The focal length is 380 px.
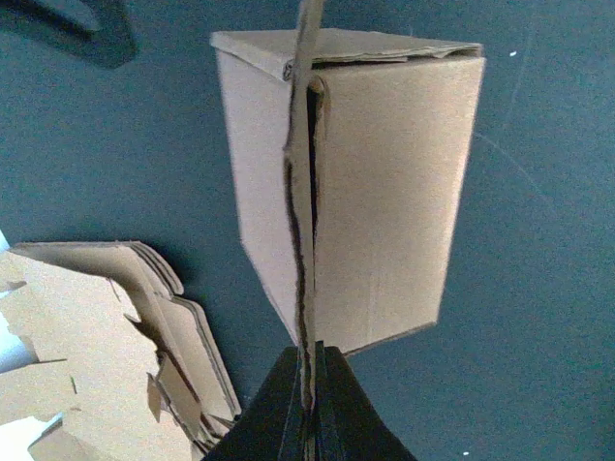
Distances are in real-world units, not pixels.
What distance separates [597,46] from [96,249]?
0.450 meters

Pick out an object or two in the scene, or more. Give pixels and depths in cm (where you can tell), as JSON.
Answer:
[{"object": "small brown cardboard paper box", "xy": [384, 191]}, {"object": "table", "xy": [550, 318], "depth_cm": 24.2}]

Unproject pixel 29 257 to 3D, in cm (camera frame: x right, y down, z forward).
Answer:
(-32.0, 3.1, 43.4)

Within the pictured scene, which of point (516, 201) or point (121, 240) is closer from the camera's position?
point (516, 201)

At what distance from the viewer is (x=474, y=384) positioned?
0.290m

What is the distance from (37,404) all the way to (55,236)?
27.3cm

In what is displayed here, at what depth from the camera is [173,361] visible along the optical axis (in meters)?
0.448

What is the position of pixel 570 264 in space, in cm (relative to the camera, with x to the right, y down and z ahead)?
(15.6, 2.0, 22.3)

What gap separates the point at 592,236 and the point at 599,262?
0.056 feet

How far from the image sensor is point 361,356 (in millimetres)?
329

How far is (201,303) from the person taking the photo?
39.6 cm

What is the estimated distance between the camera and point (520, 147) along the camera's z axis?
209 millimetres

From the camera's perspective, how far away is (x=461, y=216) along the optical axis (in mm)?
240

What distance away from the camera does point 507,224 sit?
9.04 inches

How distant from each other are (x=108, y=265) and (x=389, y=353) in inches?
12.23

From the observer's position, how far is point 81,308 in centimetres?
44.0

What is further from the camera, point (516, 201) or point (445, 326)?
point (445, 326)

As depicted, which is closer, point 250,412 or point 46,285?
point 250,412
